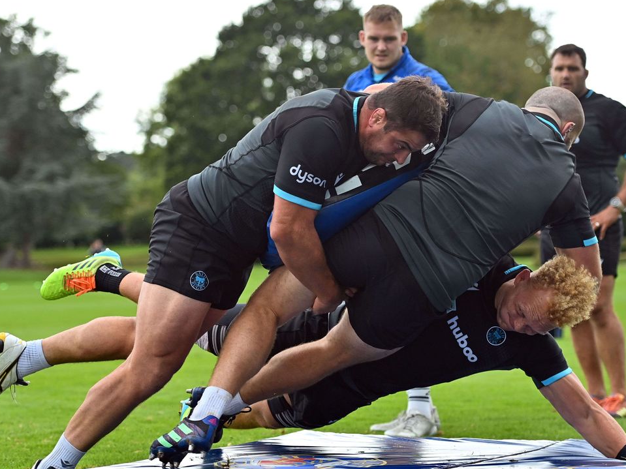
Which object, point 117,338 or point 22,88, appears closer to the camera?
point 117,338

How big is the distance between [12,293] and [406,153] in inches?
1124

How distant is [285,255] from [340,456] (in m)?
1.20

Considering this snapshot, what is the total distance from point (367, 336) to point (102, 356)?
1.52m

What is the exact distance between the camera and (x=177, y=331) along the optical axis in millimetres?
4820

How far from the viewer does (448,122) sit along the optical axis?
192 inches

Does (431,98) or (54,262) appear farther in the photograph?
(54,262)

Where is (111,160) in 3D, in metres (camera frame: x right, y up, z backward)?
(-12.24, 4.48, -65.02)

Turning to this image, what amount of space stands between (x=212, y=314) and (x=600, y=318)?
11.7ft

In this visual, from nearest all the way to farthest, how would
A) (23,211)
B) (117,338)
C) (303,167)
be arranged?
1. (303,167)
2. (117,338)
3. (23,211)

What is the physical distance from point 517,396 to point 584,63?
2945mm

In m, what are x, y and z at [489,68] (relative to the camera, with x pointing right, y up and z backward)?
(10.02, 9.39, -59.79)

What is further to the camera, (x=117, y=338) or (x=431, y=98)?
(x=117, y=338)

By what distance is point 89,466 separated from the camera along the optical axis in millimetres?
5806

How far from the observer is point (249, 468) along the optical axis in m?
4.73

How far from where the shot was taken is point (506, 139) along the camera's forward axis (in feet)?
15.4

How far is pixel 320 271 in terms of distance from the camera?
4.69m

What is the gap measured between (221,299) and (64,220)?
53.4 meters

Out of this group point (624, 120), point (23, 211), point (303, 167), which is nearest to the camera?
point (303, 167)

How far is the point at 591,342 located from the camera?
24.7 feet

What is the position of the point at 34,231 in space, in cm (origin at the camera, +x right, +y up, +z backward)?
(-1480, 13, -5699)

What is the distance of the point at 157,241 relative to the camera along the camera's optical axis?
4941 millimetres

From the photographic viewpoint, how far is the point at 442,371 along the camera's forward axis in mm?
5214
